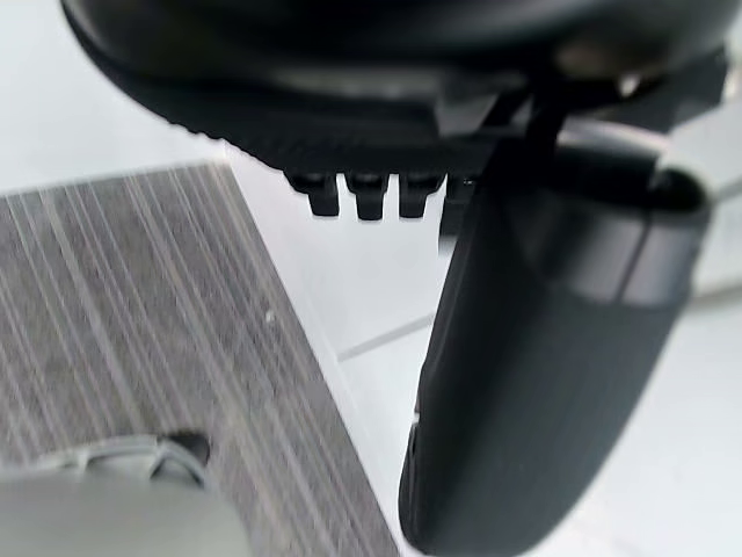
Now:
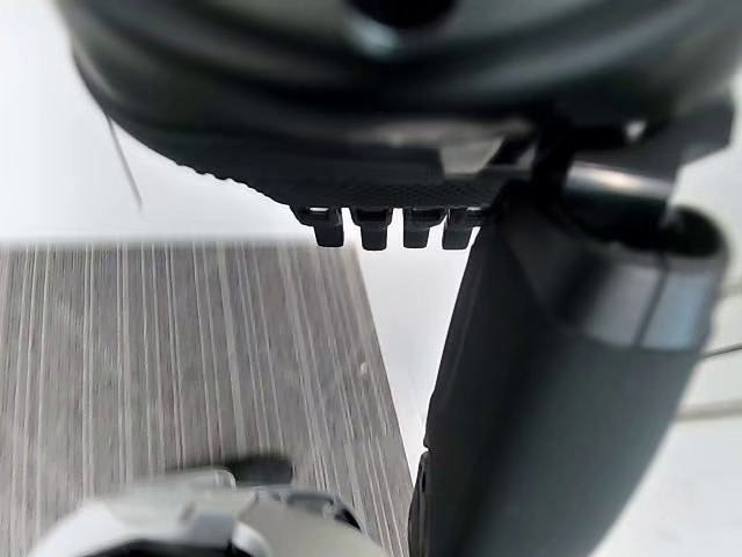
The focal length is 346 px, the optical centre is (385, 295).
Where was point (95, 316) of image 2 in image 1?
out of view
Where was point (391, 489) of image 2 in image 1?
[322, 431]
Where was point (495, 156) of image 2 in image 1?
moved
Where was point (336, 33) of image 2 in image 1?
moved
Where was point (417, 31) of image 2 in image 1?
moved
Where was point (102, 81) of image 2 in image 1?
moved
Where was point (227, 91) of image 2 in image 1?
moved
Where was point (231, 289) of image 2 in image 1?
[78, 256]
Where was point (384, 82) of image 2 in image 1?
moved
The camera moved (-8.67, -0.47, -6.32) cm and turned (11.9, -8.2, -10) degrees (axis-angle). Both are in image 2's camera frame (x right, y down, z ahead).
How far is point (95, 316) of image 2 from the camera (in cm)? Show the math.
Match in image 1: out of view, so can't triangulate
Depth ≈ 56.6 cm
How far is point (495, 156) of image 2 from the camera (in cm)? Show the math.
Match in image 1: it moved, so can't triangulate
Depth ≈ 5.9 cm
